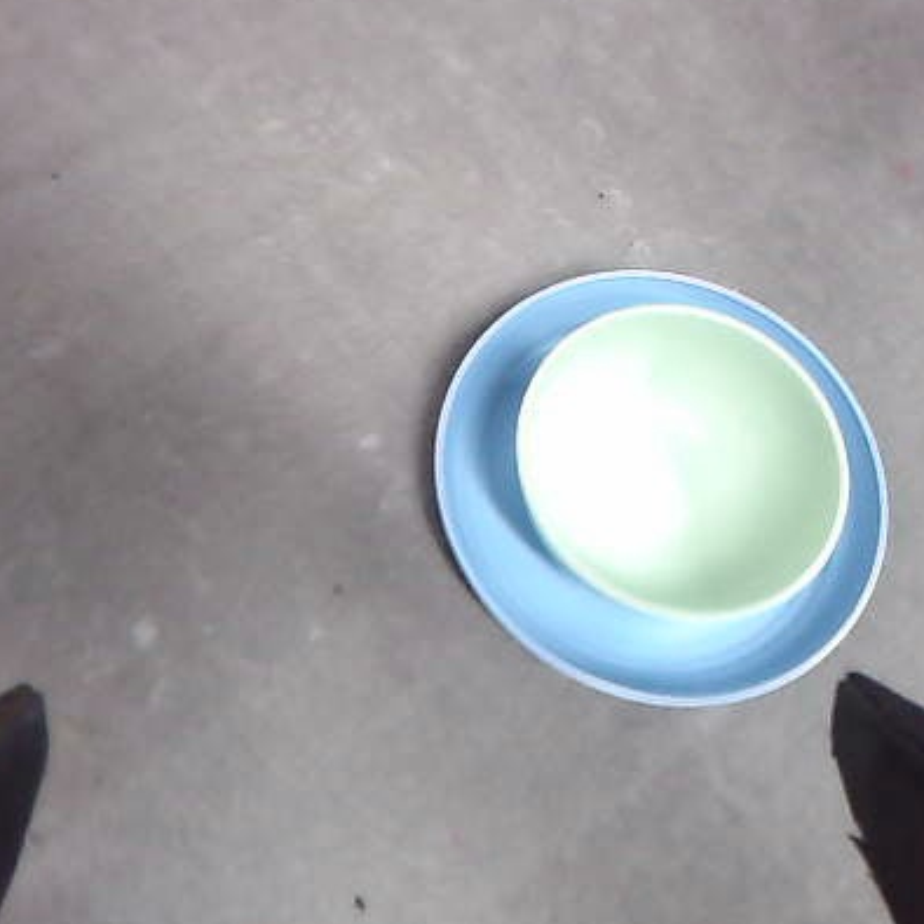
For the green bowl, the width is 135mm.
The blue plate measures 201mm across.
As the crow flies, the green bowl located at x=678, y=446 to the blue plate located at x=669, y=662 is 103mm.
